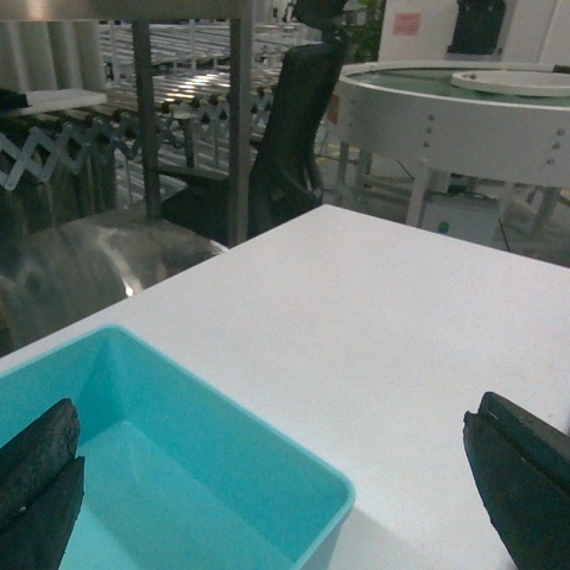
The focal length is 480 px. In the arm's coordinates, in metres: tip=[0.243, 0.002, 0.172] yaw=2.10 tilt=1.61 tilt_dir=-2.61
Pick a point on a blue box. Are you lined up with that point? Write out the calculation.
Blue box: pixel (202, 468)
Going straight down, the gripper lands: below the image
Error right in the image ≈ -0.033 m
Error up in the image ≈ 0.185 m
Image right, in the arm's axes = (cos(yaw), sin(yaw)) = (cos(2.10), sin(2.10)) = (-0.505, 0.863)
Image up, in the arm's axes = (-sin(yaw), cos(yaw)) = (-0.863, -0.505)
Move = error right × image right + error up × image up = -0.033 × (-0.505, 0.863) + 0.185 × (-0.863, -0.505) = (-0.143, -0.122) m
Goal = tip + move = (0.243, 0.002) + (-0.143, -0.122) = (0.100, -0.120) m
Length of the move = √((-0.143)² + (-0.122)²) = 0.188 m
Lined up (within 0.02 m)? 0.188 ≥ 0.02, so no
